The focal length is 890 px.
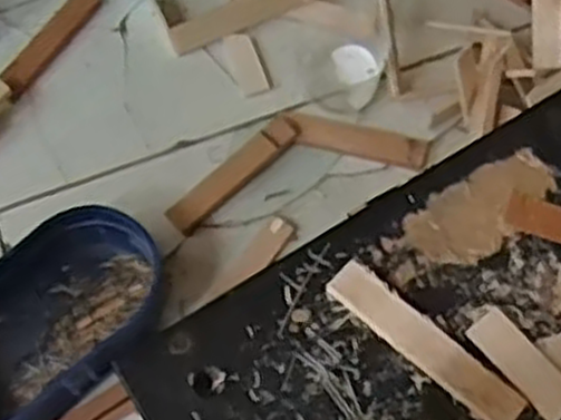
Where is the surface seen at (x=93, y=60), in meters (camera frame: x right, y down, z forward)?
(-0.125, -0.100, 0.604)

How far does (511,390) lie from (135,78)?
339mm

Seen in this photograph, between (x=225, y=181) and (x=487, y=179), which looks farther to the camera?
(x=225, y=181)

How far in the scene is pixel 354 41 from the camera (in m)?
0.595

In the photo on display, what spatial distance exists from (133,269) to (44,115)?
12.8 cm

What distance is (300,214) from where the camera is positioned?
1.831ft

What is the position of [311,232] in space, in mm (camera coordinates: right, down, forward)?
(19, 14, 554)

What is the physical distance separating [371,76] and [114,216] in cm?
19.3

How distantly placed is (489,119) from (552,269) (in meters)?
0.169

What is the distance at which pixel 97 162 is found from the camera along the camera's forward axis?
0.579 m

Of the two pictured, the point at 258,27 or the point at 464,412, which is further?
the point at 258,27

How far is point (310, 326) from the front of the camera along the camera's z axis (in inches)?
15.57

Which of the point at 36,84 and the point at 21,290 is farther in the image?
the point at 36,84

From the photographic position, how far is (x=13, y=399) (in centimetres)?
51.4

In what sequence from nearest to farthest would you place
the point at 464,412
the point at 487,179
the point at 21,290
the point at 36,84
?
the point at 464,412 < the point at 487,179 < the point at 21,290 < the point at 36,84

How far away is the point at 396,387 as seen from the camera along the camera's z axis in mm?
385

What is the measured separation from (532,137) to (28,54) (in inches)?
13.41

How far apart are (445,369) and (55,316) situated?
25.9cm

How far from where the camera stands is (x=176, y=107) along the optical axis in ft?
1.946

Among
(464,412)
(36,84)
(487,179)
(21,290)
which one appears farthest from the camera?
(36,84)

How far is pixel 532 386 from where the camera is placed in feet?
1.245

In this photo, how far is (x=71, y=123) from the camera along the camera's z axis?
58.9 centimetres

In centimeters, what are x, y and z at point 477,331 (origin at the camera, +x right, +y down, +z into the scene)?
(8.8, 5.4, 39.2)
